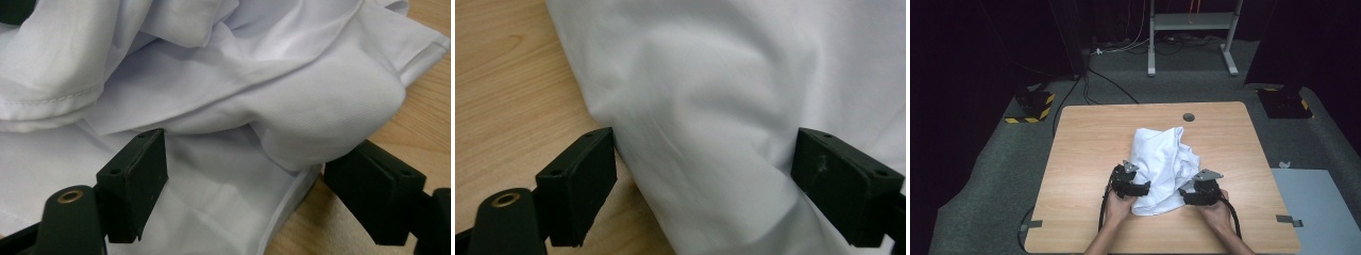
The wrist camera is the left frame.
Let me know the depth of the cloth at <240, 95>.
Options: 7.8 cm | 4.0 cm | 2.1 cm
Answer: 7.8 cm
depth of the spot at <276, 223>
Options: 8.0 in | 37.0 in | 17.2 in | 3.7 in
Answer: 3.7 in
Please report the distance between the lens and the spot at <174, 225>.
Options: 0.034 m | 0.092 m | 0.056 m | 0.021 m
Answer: 0.092 m
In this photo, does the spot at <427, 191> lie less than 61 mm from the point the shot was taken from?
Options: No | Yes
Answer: No
